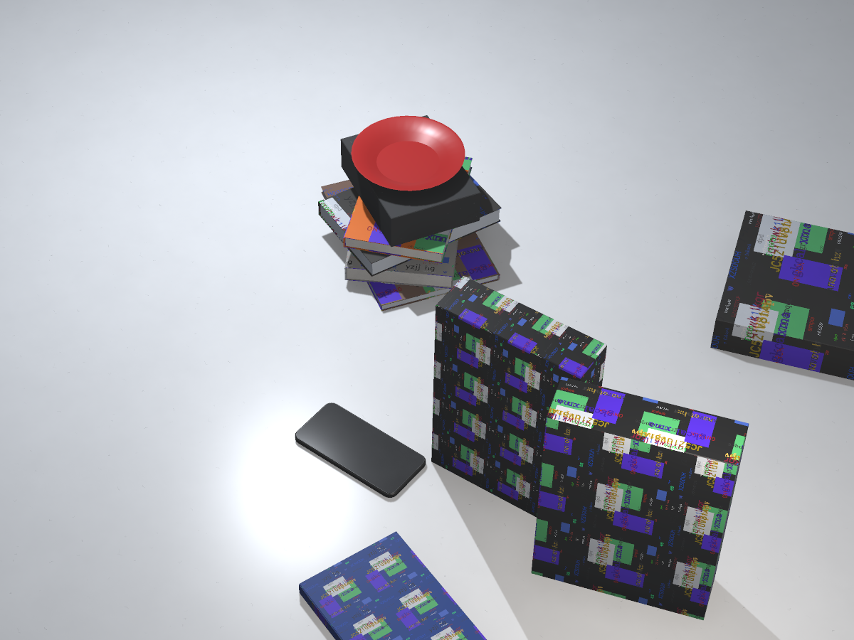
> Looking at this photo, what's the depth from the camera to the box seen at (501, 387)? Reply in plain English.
Depth: 1.95 m.
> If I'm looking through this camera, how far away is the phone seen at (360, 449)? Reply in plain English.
That's 2.12 m.
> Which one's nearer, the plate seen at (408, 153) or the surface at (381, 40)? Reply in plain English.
The closer one is the plate seen at (408, 153).
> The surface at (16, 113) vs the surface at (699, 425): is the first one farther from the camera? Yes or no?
Yes
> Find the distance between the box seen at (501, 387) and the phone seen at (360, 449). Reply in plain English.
Close to 0.24 m.
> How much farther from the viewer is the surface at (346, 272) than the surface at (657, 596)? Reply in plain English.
I'd say 0.33 m.
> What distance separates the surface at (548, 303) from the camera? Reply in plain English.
That's 2.30 m.
